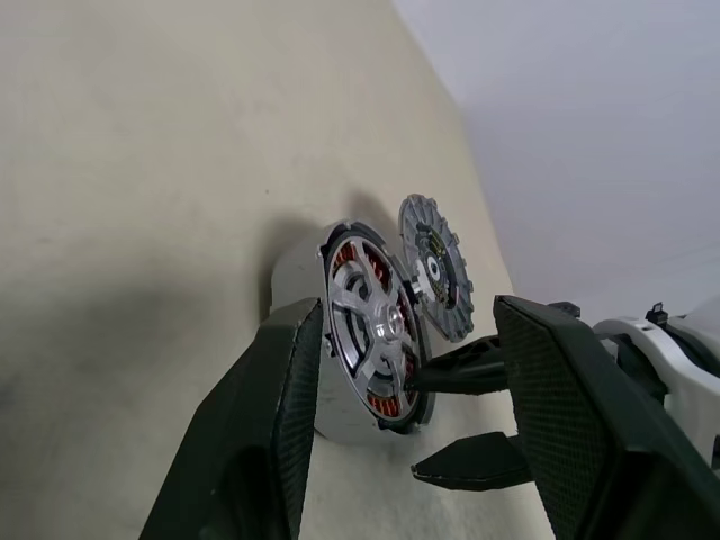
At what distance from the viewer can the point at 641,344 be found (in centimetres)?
18.5

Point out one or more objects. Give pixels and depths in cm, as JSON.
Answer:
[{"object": "lid", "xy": [440, 270], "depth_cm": 25.5}]

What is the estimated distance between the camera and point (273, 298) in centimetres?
15.6

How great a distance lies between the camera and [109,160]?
0.121 m

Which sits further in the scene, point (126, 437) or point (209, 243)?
point (209, 243)

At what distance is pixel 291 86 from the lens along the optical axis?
23.6 cm

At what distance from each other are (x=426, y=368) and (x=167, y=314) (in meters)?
0.109

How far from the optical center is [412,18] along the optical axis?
0.648 m

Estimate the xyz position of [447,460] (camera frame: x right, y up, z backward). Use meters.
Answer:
(0.036, -0.078, -0.184)

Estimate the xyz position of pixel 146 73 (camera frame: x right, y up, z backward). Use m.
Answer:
(-0.070, 0.066, -0.144)

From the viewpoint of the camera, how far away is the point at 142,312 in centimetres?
11.4

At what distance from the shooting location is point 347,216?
0.241 meters

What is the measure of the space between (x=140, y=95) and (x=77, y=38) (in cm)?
2.1

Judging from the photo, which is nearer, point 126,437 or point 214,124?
point 126,437

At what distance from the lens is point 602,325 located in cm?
20.8

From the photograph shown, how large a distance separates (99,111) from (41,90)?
15mm

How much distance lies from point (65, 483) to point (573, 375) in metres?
0.096
